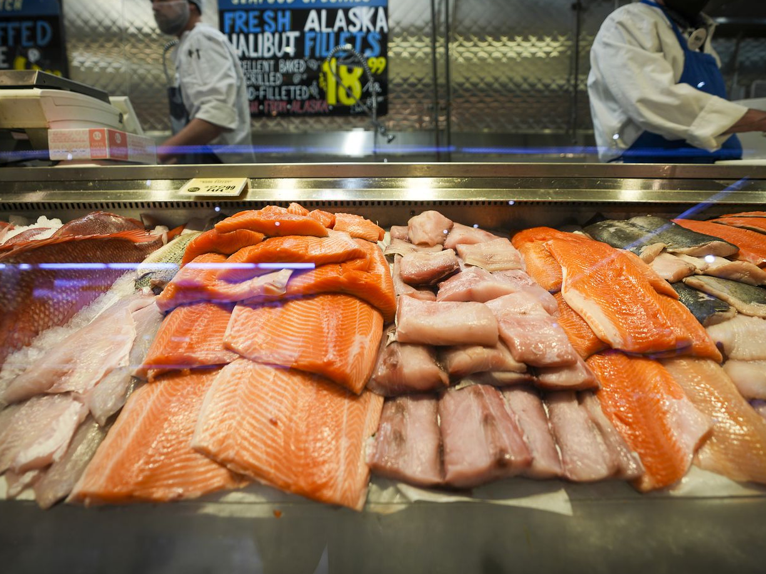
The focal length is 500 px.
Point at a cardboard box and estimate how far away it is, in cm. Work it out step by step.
Location: (100, 146)
Opposite edges: (47, 140), (154, 149)
Size in pixels = √((154 - 47)² + (149 - 140)²) = 107 px
Physical size ≈ 23.0 cm
Depth = focal length · physical size / size in pixels = 500 · 23.0 / 107 = 107.5 cm
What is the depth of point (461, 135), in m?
2.56
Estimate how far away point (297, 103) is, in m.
2.48
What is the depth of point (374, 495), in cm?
59.6
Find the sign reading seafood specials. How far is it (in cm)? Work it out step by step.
Location: (306, 47)
Opposite edges: (221, 26), (387, 65)
Size in pixels = √((387 - 221)² + (65 - 26)²) = 171 px
Physical size ≈ 83.3 cm
Depth = focal length · physical size / size in pixels = 500 · 83.3 / 171 = 243.6 cm
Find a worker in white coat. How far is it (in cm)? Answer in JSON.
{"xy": [677, 65], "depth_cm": 147.5}
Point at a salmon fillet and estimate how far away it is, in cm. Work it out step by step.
Location: (290, 431)
Opposite edges: (204, 400), (366, 462)
Size in pixels = √((366 - 204)² + (462 - 400)²) = 173 px
Physical size ≈ 21.8 cm
Depth = focal length · physical size / size in pixels = 500 · 21.8 / 173 = 63.0 cm
